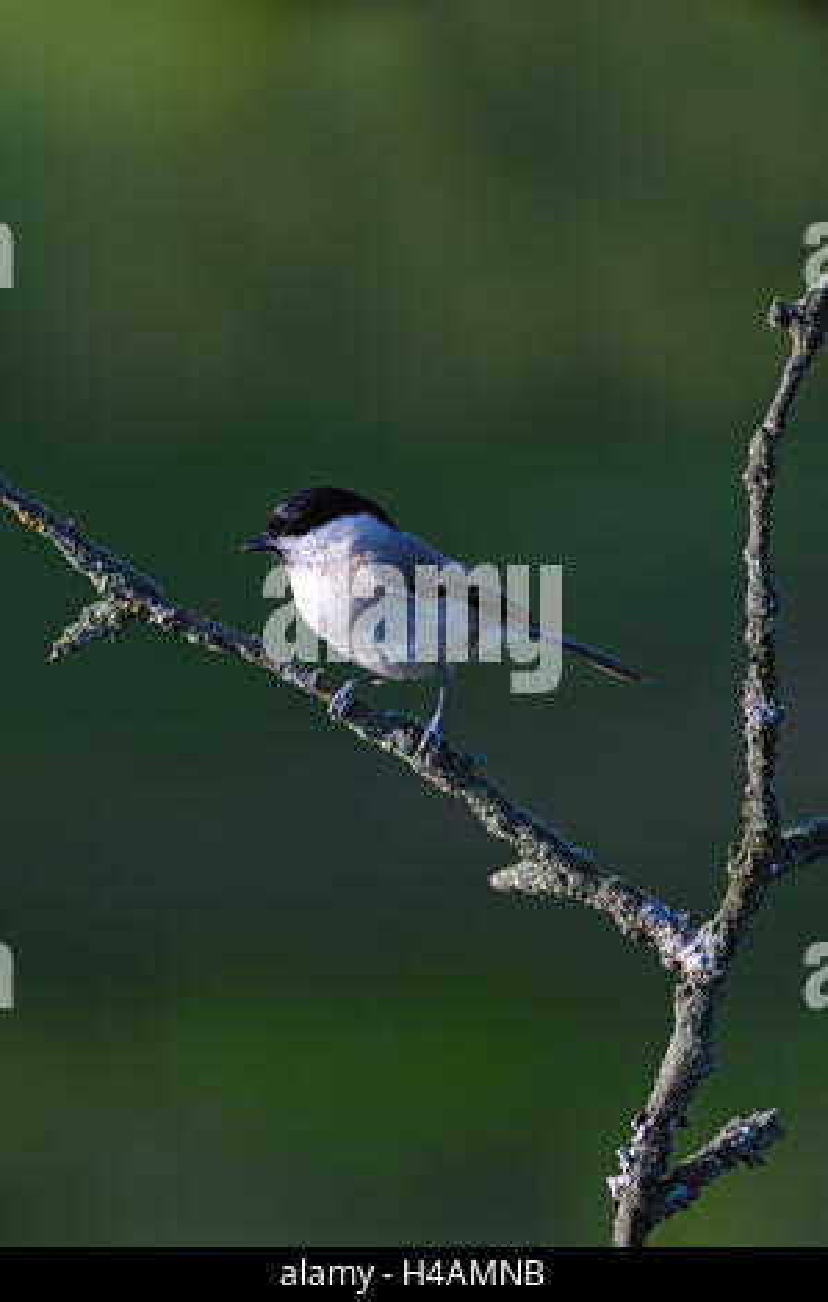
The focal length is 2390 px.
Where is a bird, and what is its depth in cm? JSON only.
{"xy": [353, 577], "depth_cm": 64.7}
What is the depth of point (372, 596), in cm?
65.5
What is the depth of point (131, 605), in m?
0.547
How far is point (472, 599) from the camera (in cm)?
66.3
